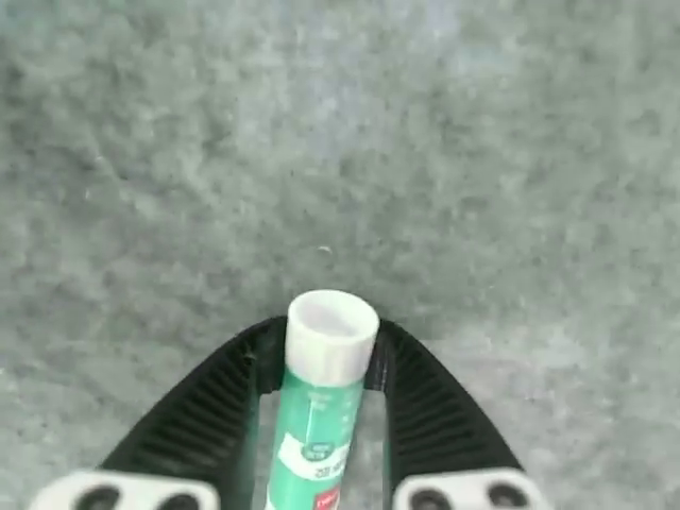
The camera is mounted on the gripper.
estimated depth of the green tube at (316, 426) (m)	0.112
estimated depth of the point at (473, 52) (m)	0.092
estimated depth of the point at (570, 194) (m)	0.104
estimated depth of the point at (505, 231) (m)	0.108
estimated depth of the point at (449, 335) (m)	0.121
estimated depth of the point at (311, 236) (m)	0.109
